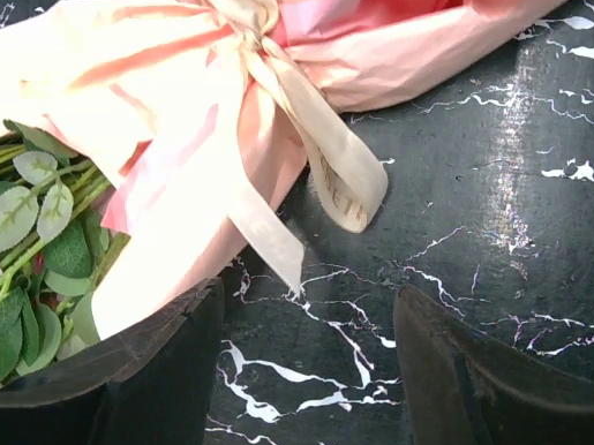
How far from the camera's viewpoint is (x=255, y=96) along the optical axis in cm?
22.3

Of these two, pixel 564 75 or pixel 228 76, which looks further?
pixel 564 75

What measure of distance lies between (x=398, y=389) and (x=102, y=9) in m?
0.255

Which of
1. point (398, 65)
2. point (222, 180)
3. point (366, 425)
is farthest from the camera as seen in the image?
point (366, 425)

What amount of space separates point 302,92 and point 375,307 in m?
0.126

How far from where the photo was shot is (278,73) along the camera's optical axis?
0.743ft

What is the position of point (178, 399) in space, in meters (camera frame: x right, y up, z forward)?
(-0.024, -0.036, 0.102)

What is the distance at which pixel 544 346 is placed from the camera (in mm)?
265

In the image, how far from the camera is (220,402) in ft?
0.976

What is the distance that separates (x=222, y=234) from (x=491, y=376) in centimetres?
14.8

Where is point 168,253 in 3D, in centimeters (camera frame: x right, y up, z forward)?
(-5.4, -1.3, 21.3)

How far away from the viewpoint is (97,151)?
243mm

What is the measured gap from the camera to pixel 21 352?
278 millimetres

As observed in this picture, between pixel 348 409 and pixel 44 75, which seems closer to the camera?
pixel 44 75

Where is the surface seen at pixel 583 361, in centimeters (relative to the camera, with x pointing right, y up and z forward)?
(15.5, -7.5, 26.1)

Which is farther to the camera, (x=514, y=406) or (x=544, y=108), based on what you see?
(x=544, y=108)

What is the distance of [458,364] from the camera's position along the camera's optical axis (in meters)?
0.084

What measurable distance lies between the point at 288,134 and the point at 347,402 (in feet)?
0.513

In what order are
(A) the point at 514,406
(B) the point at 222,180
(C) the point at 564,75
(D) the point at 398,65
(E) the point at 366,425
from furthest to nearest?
(E) the point at 366,425
(C) the point at 564,75
(D) the point at 398,65
(B) the point at 222,180
(A) the point at 514,406

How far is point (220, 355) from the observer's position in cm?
29.7

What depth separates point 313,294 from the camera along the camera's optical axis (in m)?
0.287

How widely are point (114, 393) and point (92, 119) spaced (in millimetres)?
204

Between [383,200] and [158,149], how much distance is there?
0.408 feet
